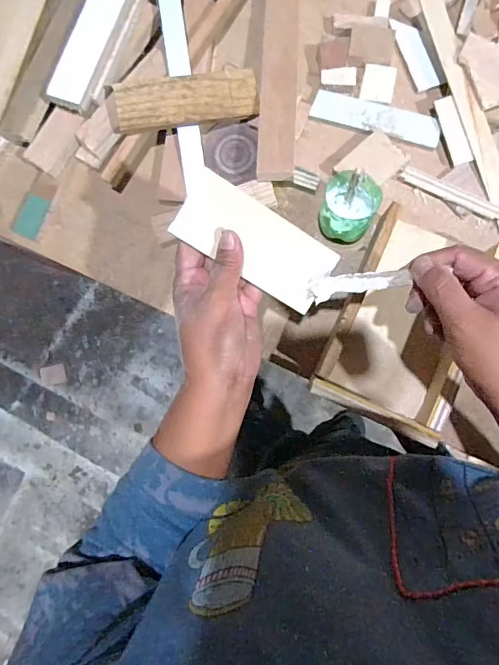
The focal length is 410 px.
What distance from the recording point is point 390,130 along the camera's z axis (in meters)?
0.467

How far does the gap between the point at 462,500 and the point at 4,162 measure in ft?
1.967

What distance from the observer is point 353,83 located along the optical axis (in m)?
0.469

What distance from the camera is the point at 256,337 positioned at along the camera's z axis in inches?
13.27

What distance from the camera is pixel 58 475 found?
3.990 feet

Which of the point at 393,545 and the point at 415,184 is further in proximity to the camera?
the point at 415,184

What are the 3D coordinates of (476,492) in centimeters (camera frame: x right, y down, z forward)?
(17.0, 12.0, 31.8)

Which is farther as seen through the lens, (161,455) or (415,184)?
(415,184)

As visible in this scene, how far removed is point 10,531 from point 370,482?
127.6cm

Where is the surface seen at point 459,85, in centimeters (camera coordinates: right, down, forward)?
(23.1, -27.3, 45.3)

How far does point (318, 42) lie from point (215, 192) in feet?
1.049

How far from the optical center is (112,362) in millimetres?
1237

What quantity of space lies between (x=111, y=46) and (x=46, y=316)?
951 millimetres

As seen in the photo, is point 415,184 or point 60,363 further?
point 60,363

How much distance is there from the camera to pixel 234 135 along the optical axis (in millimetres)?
489

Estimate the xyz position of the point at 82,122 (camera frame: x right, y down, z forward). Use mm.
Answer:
(-195, -244, 471)

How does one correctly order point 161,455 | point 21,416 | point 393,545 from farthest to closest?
point 21,416
point 161,455
point 393,545

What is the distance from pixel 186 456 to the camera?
1.013 ft

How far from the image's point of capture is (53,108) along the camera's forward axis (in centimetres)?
47.7

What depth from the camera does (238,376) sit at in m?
0.311

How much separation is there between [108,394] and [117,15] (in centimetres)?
99.2

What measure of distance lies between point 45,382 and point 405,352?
1107 millimetres

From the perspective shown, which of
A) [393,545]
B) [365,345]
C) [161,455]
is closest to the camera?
[393,545]
